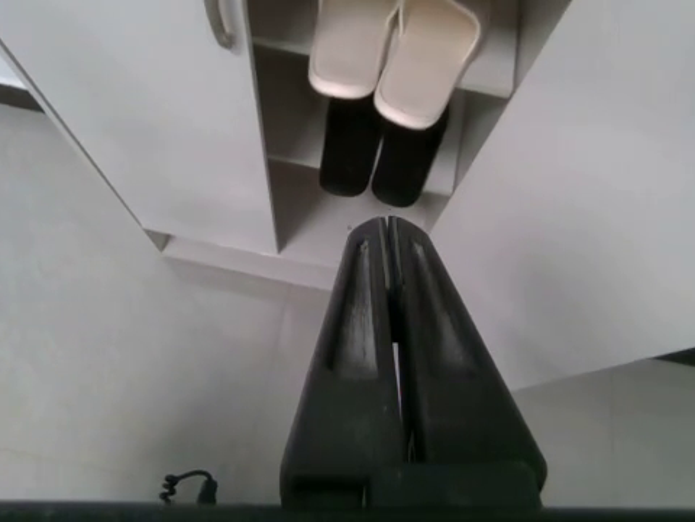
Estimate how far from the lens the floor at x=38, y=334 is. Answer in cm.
92.1 cm from the camera.
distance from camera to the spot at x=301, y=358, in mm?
Maybe 936 mm.
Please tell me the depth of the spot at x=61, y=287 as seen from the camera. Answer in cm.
That's 96.0 cm.
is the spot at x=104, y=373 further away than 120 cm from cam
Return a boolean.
False
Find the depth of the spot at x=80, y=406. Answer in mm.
Close to 901 mm.
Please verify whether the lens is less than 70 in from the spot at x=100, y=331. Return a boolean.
True
